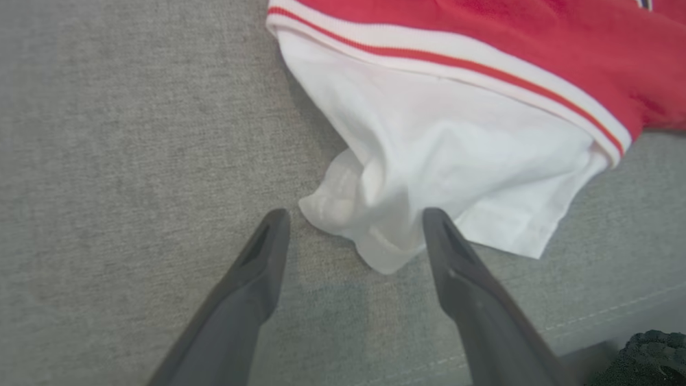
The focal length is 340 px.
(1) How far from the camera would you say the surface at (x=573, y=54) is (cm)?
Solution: I'd say 13.3 cm.
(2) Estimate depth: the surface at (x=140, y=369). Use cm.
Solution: Maybe 11.6 cm.
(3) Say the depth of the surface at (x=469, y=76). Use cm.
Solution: I'd say 12.5 cm.
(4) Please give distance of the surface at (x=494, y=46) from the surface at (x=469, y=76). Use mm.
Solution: Estimated: 19 mm.
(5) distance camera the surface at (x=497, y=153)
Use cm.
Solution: The surface at (x=497, y=153) sits about 10.5 cm away.
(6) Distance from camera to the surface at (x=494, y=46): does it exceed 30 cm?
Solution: No
